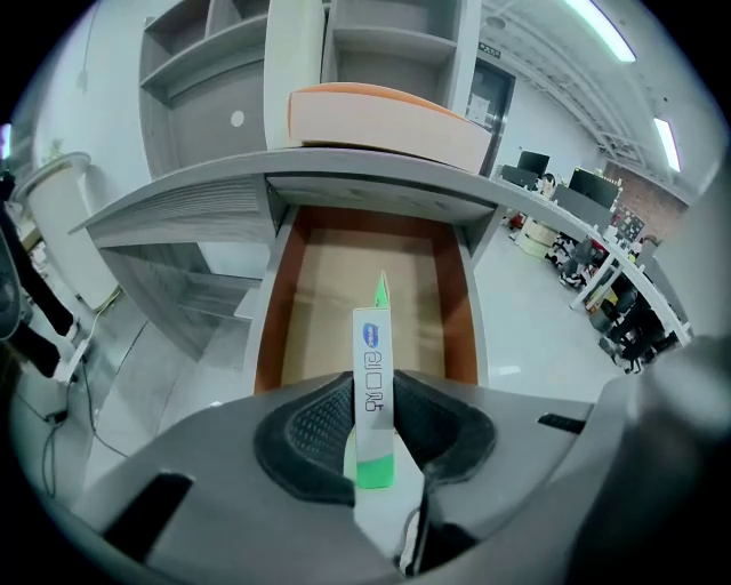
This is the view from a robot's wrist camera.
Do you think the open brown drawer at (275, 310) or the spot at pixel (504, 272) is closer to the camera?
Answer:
the open brown drawer at (275, 310)
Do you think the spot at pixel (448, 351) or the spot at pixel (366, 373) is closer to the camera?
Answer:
the spot at pixel (366, 373)
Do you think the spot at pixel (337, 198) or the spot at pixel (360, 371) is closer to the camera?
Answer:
the spot at pixel (360, 371)
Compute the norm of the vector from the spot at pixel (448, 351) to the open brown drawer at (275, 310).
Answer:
0.177m
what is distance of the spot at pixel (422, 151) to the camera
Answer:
0.170m
